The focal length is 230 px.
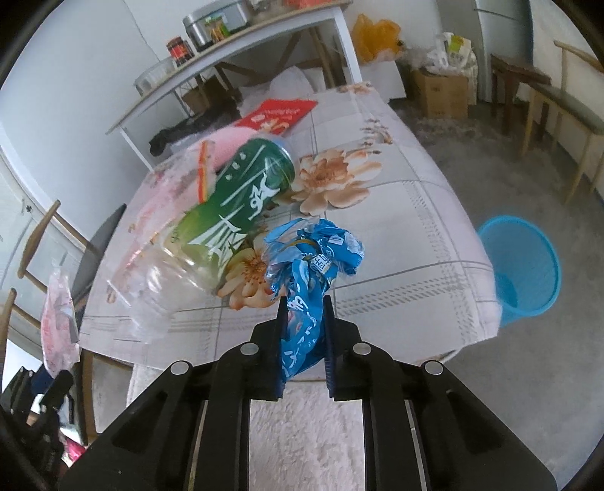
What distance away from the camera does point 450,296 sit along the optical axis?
135 millimetres

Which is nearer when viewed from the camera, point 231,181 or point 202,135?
point 231,181

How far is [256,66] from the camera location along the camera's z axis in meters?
1.421

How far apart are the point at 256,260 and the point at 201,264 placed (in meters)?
0.055

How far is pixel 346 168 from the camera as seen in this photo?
245 mm

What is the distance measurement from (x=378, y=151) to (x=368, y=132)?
54mm

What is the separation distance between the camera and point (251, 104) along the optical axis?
1.025m

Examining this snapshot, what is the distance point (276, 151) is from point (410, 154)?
0.154m

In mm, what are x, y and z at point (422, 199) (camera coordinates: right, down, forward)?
(103, -46, 190)

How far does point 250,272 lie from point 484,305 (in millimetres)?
194

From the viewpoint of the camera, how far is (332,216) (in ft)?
0.692

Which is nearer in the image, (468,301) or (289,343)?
(289,343)

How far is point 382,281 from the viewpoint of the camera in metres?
0.159

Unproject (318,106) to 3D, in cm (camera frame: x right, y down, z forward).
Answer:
(2.0, -28.2, 39.5)

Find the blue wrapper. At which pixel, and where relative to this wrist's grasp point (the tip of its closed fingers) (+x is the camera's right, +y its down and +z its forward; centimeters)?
(307, 276), offset (-0.1, -2.4, -2.0)

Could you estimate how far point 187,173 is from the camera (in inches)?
7.81

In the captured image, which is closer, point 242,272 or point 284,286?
point 284,286

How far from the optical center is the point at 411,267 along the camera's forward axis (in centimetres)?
15.7
